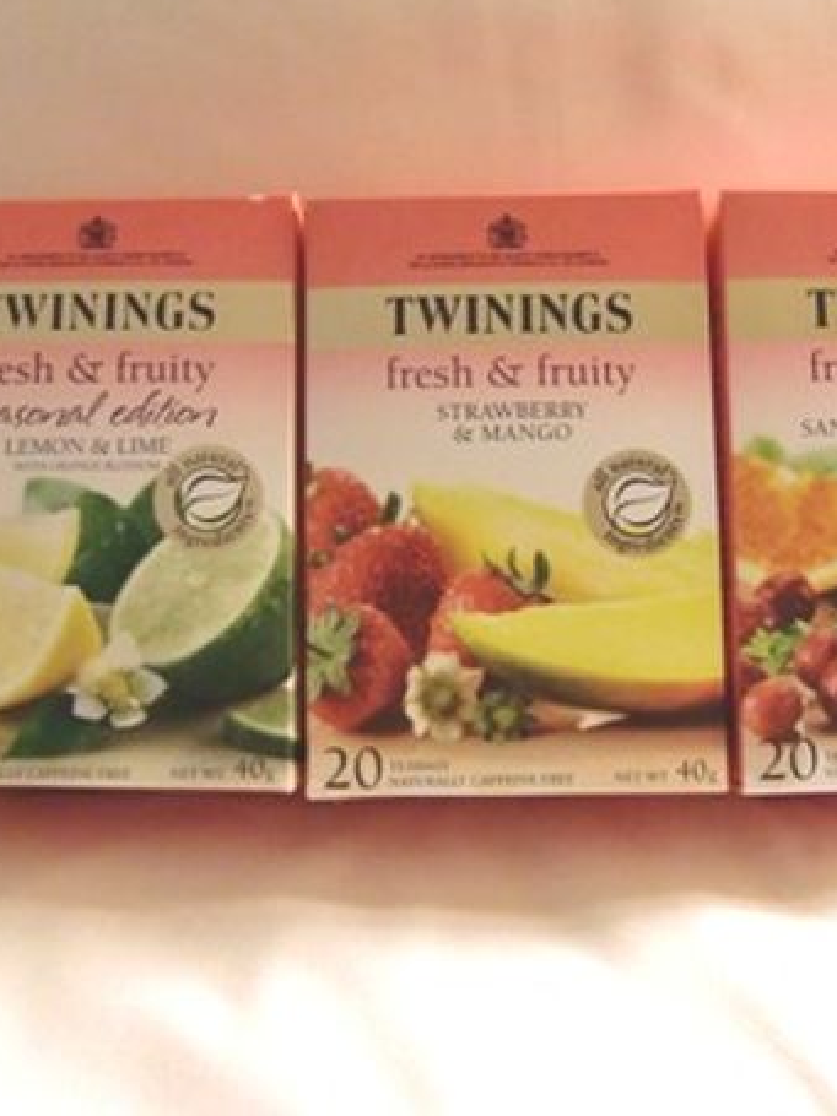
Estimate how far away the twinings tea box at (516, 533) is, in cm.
31.0
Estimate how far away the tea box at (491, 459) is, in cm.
31.0
